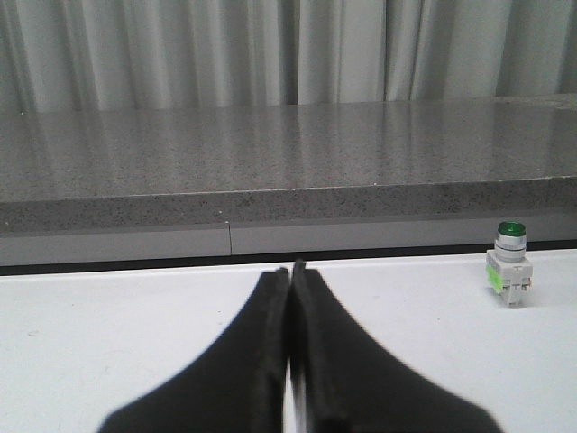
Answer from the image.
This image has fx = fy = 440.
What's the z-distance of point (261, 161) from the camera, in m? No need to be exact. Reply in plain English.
The distance between the lens and point (261, 161) is 0.62 metres.

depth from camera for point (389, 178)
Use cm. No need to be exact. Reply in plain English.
The distance between the lens and point (389, 178) is 53 centimetres.

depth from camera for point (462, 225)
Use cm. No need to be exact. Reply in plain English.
In camera coordinates, point (462, 225) has a depth of 54 centimetres.

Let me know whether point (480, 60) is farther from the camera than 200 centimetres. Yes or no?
no

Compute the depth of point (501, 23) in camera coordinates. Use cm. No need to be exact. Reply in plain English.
The distance between the lens and point (501, 23) is 107 centimetres.

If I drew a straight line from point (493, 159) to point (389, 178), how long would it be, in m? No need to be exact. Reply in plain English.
The distance separating point (493, 159) and point (389, 178) is roughly 0.16 metres.

